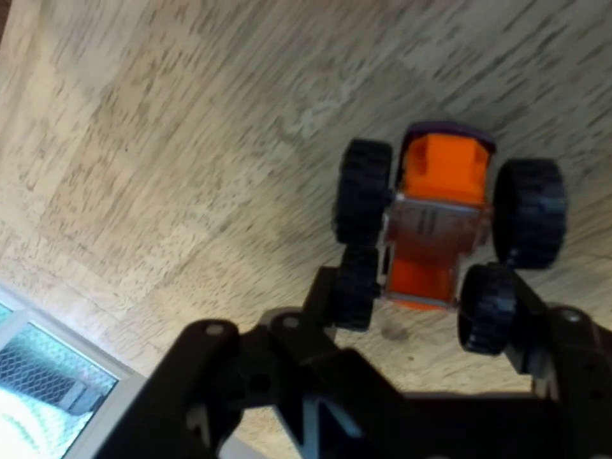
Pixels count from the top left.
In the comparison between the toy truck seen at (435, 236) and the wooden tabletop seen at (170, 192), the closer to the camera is the toy truck.
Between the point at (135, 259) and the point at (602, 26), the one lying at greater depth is the point at (135, 259).
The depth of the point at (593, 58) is 12 cm.
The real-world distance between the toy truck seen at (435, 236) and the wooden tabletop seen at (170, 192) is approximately 12 cm.
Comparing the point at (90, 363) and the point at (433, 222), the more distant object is the point at (90, 363).
